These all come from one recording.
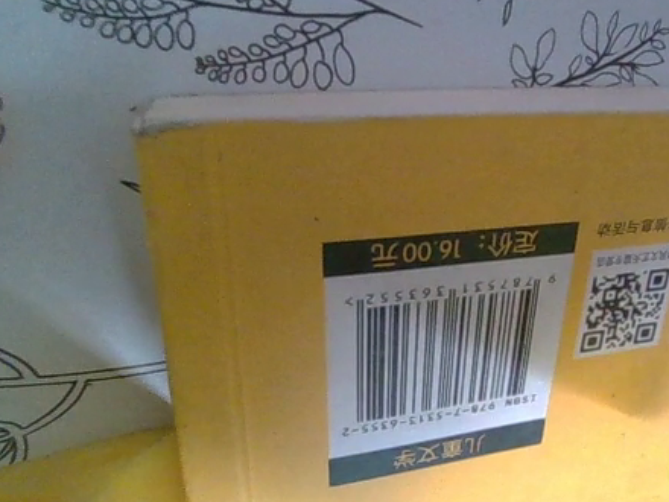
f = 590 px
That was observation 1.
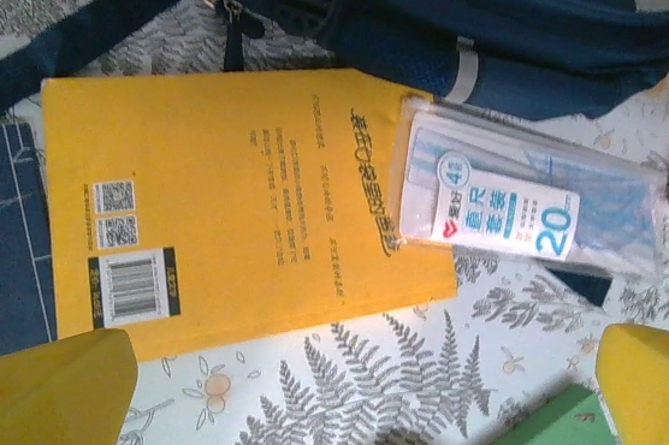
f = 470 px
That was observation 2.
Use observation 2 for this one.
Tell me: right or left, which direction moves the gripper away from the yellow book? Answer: Right
